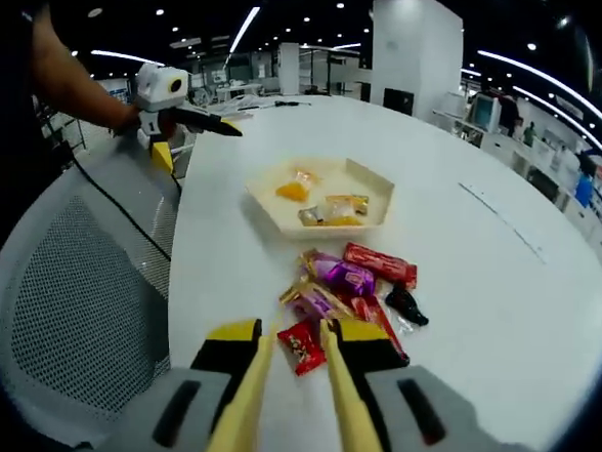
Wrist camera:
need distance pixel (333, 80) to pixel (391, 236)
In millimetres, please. 6498
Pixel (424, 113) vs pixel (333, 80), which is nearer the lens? pixel (424, 113)
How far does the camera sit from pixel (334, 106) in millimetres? 1115
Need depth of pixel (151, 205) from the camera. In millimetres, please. 283
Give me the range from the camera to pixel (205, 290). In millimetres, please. 200
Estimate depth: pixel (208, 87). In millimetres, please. 4983
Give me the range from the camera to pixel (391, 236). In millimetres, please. 266
